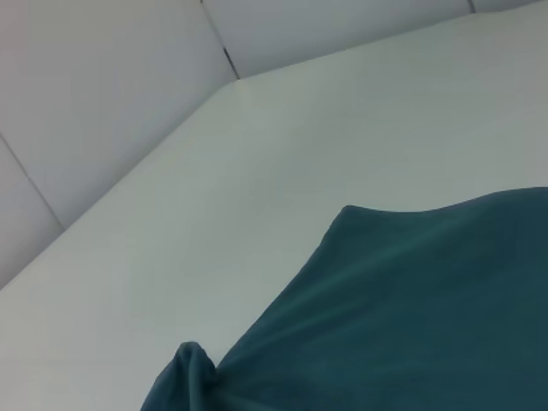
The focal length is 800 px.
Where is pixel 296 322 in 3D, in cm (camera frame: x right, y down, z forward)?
(1.5, 7.9, 53.9)

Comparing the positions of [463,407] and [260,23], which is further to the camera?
[260,23]

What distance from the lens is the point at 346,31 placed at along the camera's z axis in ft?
3.466

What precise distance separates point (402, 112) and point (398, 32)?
259 mm

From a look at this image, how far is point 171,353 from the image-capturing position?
1.924 feet

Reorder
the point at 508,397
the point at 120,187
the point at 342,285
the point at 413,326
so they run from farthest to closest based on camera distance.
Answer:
1. the point at 120,187
2. the point at 342,285
3. the point at 413,326
4. the point at 508,397

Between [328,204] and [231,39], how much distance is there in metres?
0.556

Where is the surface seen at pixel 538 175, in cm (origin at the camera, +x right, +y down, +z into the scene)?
(18.6, -2.1, 56.8)

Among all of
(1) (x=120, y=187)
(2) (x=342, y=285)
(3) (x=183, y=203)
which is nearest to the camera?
(2) (x=342, y=285)

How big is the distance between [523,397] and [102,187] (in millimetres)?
719

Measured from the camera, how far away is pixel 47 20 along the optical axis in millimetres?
971

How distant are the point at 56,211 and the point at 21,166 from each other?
6.6 cm

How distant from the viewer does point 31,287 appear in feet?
2.744

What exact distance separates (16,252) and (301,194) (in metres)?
0.369

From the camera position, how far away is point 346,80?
95.2cm

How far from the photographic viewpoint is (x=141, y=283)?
0.720 meters

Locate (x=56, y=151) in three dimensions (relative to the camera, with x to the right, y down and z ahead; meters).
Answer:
(-0.257, -0.063, 0.965)

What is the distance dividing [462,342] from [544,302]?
50 mm

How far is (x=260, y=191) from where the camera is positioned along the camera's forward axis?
30.61 inches

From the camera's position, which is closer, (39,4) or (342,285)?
(342,285)

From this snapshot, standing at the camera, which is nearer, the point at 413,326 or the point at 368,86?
the point at 413,326

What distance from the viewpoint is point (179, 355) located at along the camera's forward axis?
0.562 metres

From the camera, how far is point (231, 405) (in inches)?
19.20
